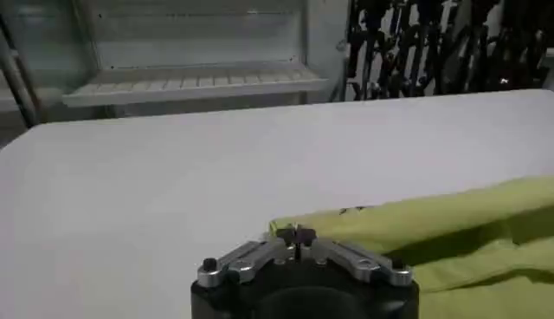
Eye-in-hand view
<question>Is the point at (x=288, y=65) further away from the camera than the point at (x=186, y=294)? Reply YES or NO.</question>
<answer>YES</answer>
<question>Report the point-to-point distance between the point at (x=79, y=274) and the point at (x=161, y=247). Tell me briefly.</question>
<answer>About 2.6 inches apart.</answer>
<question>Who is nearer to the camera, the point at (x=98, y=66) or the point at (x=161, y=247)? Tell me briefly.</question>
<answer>The point at (x=161, y=247), I think.</answer>
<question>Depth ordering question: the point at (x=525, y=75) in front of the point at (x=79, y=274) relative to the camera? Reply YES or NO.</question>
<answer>NO</answer>
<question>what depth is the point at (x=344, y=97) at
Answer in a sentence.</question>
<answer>I'd say 39.1 inches.</answer>
